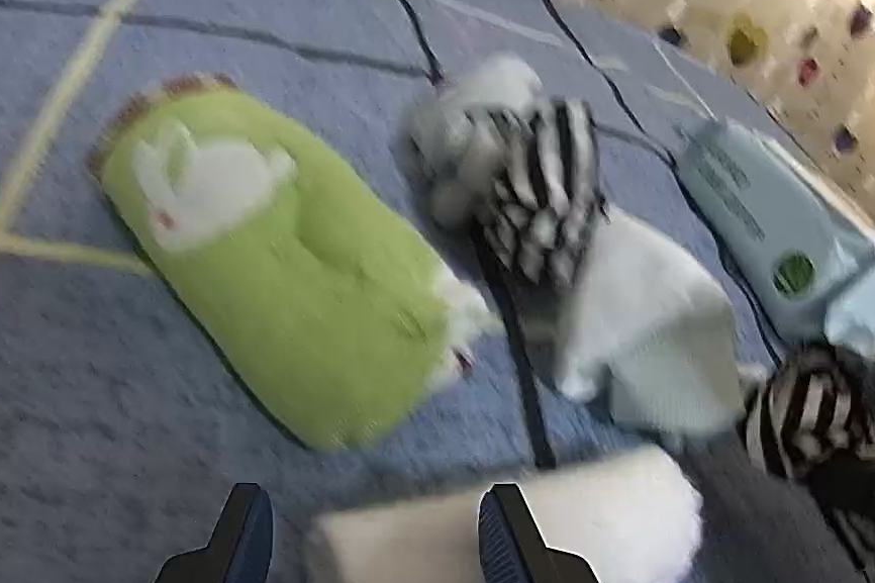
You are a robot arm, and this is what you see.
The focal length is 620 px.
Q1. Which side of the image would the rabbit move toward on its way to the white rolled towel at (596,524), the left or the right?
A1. right

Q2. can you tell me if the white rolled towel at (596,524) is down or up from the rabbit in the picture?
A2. down

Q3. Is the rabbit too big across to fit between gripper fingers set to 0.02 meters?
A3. yep

